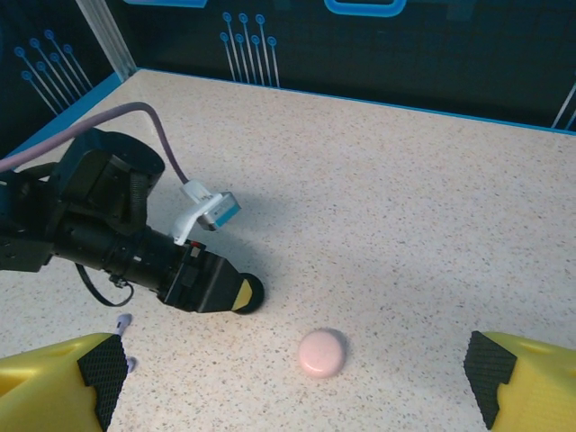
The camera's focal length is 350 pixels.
how far apart the lilac earbuds at (x=123, y=320) and the pink case at (x=322, y=352)
Answer in a sentence. -> The distance from the lilac earbuds at (x=123, y=320) to the pink case at (x=322, y=352) is 244 mm.
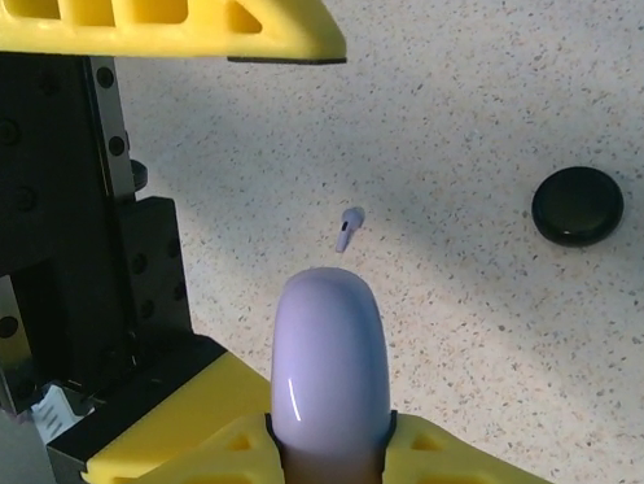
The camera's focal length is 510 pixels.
how far apart the tiny stemmed lilac earbud at (x=350, y=227) and the black round case at (x=577, y=206)
Answer in a sentence. -> The distance from the tiny stemmed lilac earbud at (x=350, y=227) to the black round case at (x=577, y=206) is 150 mm.
